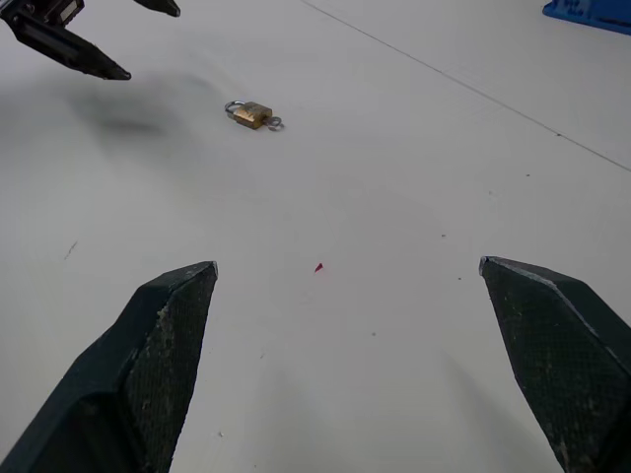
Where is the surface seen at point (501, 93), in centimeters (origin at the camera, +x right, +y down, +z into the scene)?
(15.9, -12.0, 32.2)

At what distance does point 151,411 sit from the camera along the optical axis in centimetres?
6.4

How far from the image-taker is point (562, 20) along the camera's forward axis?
1.402 ft

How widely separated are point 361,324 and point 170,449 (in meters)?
0.115

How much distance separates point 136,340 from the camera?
63 mm

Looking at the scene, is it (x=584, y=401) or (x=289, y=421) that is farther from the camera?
(x=289, y=421)

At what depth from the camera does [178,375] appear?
7.6 centimetres

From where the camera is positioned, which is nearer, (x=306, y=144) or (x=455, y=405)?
(x=455, y=405)

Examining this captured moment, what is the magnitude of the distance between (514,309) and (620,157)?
25.1cm

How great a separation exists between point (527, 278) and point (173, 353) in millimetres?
73

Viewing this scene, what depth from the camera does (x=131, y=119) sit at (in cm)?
29.6

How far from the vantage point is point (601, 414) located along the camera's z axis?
0.199 ft

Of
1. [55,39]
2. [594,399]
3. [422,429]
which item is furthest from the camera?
[55,39]

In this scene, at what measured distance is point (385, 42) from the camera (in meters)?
0.390

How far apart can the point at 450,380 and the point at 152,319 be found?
4.78 inches

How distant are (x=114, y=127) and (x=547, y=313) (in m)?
0.305

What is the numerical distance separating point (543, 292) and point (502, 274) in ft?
0.055

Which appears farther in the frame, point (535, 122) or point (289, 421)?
point (535, 122)

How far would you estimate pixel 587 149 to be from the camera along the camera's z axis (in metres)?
0.270

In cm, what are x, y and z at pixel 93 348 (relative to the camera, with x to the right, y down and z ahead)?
(-3.5, 1.8, 6.3)

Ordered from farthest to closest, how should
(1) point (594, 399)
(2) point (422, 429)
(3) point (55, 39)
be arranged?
(3) point (55, 39) > (2) point (422, 429) > (1) point (594, 399)

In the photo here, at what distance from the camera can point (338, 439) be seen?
14.0 centimetres

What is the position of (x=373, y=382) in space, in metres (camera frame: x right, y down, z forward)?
(0.025, 0.059, 0.155)
